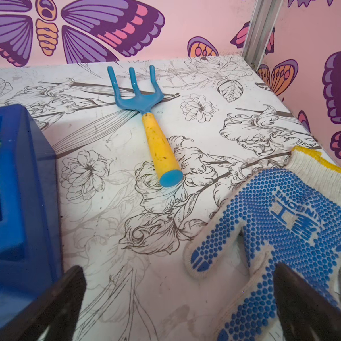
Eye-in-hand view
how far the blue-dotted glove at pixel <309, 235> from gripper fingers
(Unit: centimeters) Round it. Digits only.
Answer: 14
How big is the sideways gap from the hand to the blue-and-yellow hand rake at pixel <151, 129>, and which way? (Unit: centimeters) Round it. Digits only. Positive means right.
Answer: -3
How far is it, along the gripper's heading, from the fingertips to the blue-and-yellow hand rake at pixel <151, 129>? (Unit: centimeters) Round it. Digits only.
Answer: 16
